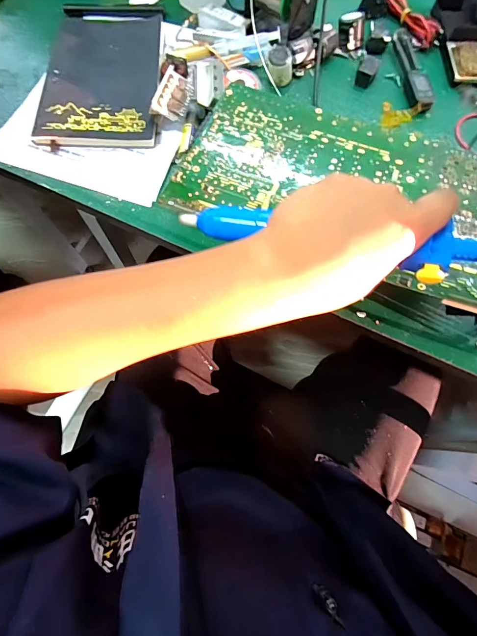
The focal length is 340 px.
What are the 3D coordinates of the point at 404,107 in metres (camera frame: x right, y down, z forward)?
(0.222, -0.282, 0.455)

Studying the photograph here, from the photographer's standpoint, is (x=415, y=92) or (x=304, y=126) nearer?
(x=304, y=126)

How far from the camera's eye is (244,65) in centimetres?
46.3

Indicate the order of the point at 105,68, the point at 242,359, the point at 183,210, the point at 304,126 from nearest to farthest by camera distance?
the point at 183,210 < the point at 304,126 < the point at 105,68 < the point at 242,359

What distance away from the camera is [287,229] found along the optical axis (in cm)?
20.8

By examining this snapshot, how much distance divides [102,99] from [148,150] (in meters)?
0.09

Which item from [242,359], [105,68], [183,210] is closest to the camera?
[183,210]

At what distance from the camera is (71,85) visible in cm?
43.7

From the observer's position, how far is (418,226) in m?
0.19

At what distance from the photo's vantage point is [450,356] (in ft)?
1.12

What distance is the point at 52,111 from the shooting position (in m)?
0.42

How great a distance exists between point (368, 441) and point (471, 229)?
0.32 metres

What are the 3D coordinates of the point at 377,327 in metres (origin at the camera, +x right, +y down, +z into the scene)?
(0.144, 0.010, 0.352)

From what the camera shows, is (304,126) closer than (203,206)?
No

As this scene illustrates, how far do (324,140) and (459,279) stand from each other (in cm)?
20.7

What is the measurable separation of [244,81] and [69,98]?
0.729ft

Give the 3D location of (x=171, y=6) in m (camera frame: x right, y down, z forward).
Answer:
(-0.099, -0.461, 0.508)

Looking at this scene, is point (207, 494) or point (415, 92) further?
point (415, 92)

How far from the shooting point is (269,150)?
0.38 m

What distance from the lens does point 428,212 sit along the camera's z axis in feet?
0.65

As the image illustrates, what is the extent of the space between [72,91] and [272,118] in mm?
255

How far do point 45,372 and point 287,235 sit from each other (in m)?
0.17

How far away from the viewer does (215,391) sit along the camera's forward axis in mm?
546
